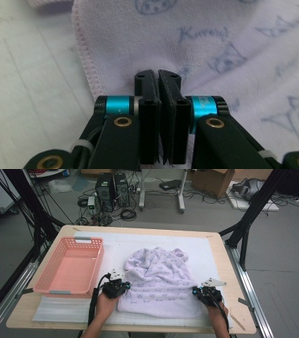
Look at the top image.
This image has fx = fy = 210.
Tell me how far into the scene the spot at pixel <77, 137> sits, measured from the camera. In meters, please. 0.101 meters
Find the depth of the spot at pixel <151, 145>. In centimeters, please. 8.0 centimeters
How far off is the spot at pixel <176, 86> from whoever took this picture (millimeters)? 88 millimeters
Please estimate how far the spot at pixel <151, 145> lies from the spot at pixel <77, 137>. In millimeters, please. 41 millimeters
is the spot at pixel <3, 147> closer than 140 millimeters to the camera Yep
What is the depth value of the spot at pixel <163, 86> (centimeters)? 8.9 centimeters
